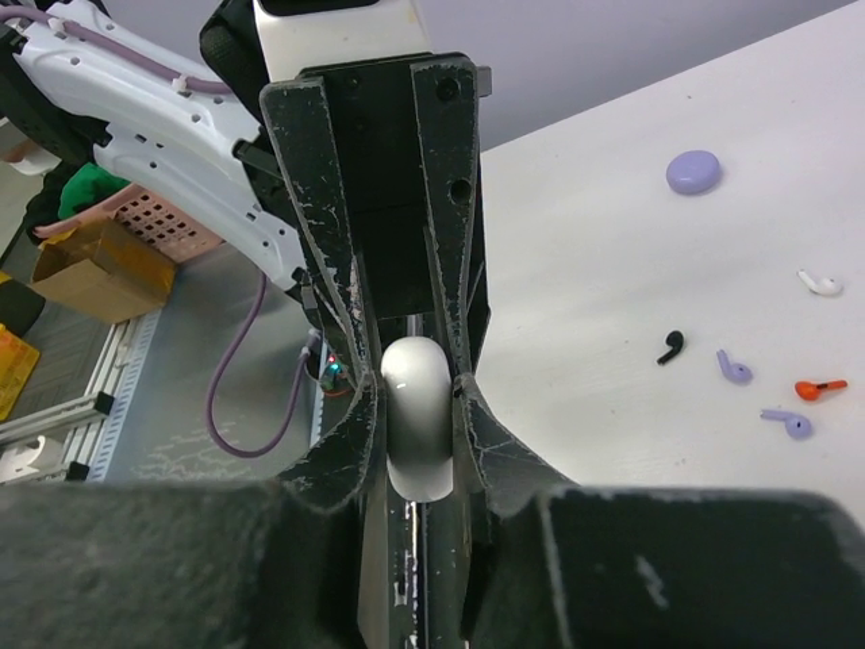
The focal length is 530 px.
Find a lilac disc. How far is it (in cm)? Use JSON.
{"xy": [695, 169], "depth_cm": 52.2}
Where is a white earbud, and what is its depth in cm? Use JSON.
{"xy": [827, 287], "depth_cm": 42.1}
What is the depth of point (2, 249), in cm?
304.6
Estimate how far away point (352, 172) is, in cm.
19.1
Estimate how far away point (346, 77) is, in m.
0.173
